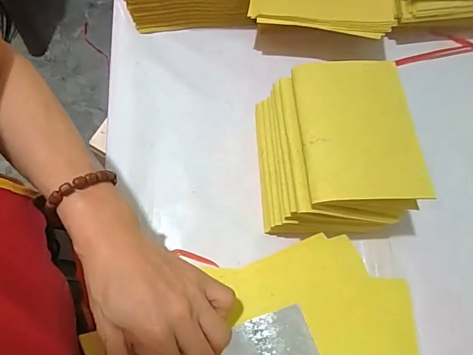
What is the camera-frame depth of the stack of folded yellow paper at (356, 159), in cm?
40.1
